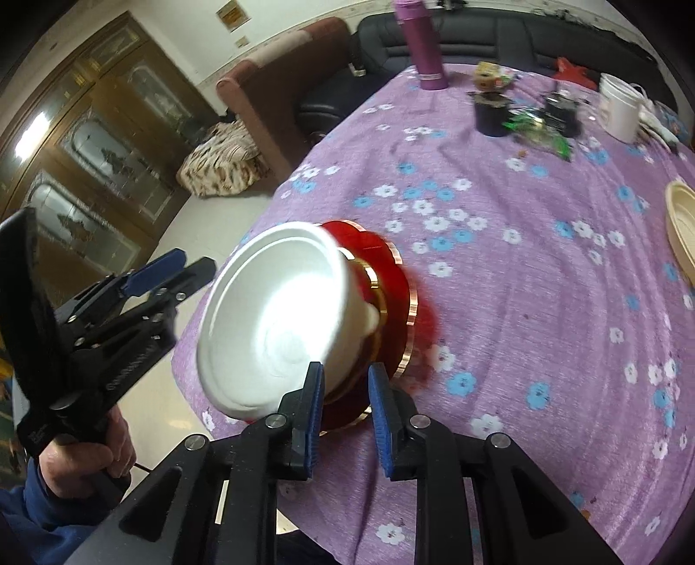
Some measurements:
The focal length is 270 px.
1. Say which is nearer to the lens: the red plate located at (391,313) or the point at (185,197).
the red plate located at (391,313)
